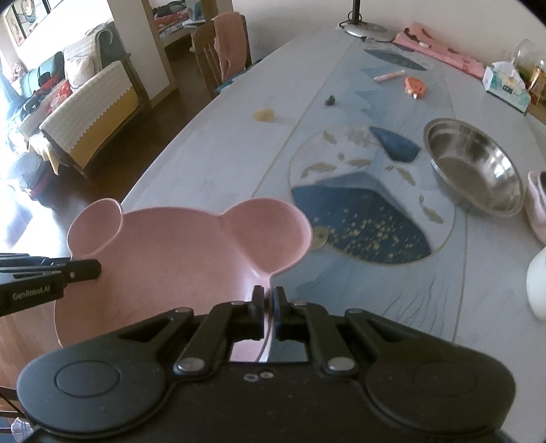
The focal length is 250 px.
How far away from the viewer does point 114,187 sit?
4.703ft

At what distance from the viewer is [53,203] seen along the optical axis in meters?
1.513

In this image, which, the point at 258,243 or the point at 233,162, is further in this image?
the point at 233,162

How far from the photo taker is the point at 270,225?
0.615ft

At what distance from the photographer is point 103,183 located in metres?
1.477

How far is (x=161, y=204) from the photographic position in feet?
1.129

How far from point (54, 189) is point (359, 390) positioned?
2.434 m

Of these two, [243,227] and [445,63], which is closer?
[243,227]

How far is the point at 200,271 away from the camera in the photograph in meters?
0.197

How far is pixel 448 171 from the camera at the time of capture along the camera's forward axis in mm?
323

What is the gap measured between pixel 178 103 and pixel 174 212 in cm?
207.0

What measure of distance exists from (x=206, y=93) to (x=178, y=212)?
2.078 m

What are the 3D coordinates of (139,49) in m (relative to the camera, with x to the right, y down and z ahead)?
(-1.026, -1.459, 1.429)

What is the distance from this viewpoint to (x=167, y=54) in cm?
245.3

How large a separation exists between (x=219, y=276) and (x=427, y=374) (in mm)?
165

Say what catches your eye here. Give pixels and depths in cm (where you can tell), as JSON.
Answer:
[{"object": "plate", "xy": [163, 258], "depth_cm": 20.0}, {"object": "steel bowl", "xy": [474, 163], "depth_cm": 31.5}, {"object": "tissue box", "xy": [508, 85]}]

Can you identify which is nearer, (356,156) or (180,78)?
(356,156)

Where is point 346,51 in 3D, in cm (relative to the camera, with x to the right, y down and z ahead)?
(22.3, -51.4, 56.2)
